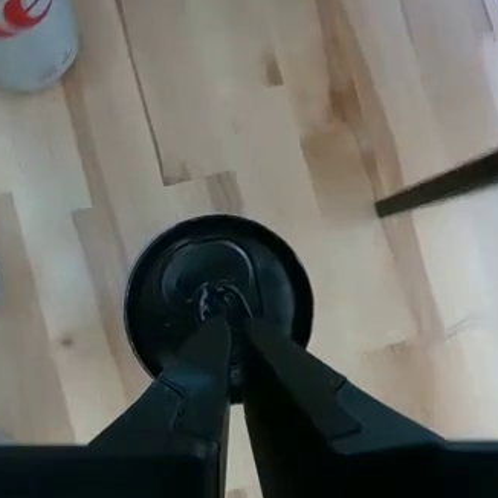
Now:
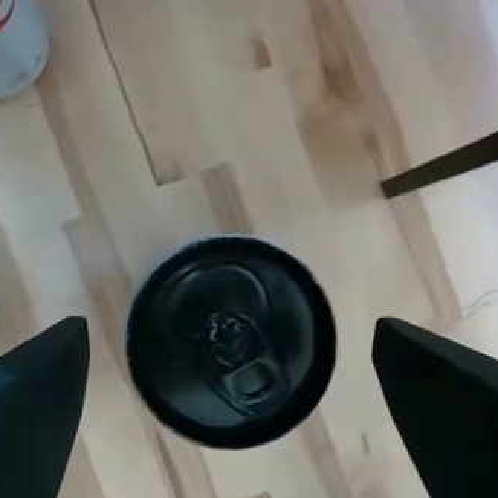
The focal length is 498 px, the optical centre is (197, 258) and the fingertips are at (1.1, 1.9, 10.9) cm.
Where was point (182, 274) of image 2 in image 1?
[178, 246]
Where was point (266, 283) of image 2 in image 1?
[255, 261]
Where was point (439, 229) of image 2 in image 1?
[426, 252]
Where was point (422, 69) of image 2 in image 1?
[421, 100]
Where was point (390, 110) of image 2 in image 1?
[389, 136]
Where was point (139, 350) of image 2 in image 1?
[135, 306]
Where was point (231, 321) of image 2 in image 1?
[220, 290]
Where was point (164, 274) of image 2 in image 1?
[161, 245]
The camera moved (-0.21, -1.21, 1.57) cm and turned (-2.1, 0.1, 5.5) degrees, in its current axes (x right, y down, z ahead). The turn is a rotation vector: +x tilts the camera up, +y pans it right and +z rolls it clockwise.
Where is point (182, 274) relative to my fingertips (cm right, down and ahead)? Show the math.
In image 1: (178, 246)
Lens distortion: small
Corrected for the turn = (178, 246) rotated by (2.1, -0.1, -5.5) degrees = (175, 230)
Parallax in y = 230 - 274 = -44 px
Pixels from centre = 230 - 258 = -28 px
Depth = (focal length * move down - pixels from centre * move ahead) / parallax = (498 * (-1.21) - (-28) * 1.57) / (-44) = (-602.58 - (-43.96)) / (-44) = -558.62 / (-44) = 12.7 cm
Right of the camera = (x - centre x) * depth / focal length = (182 - 197) * 12.7 / 498 = -0.4 cm
Down from the camera = (y - centre y) * depth / focal length = (274 - 258) * 12.7 / 498 = 0.4 cm
Offset = (right, down, depth) - fingertips = (-0.4, 0.4, 12.7) - (1.1, 1.9, 10.9) = (-1.5, -1.5, 1.8) cm
Between the fingers? no
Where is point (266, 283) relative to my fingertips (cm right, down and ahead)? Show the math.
In image 1: (255, 261)
Lens distortion: small
Corrected for the turn = (255, 261) rotated by (2.1, -0.1, -5.5) degrees = (253, 237)
Parallax in y = 237 - 283 = -46 px
Pixels from centre = 237 - 258 = -21 px
Depth = (focal length * move down - pixels from centre * move ahead) / parallax = (498 * (-1.21) - (-21) * 1.57) / (-46) = (-602.58 - (-32.97)) / (-46) = -569.61 / (-46) = 12.4 cm
Right of the camera = (x - centre x) * depth / focal length = (266 - 197) * 12.4 / 498 = 1.7 cm
Down from the camera = (y - centre y) * depth / focal length = (283 - 258) * 12.4 / 498 = 0.6 cm
Offset = (right, down, depth) - fingertips = (1.7, 0.6, 12.4) - (1.1, 1.9, 10.9) = (0.6, -1.3, 1.5) cm
Between the fingers? no
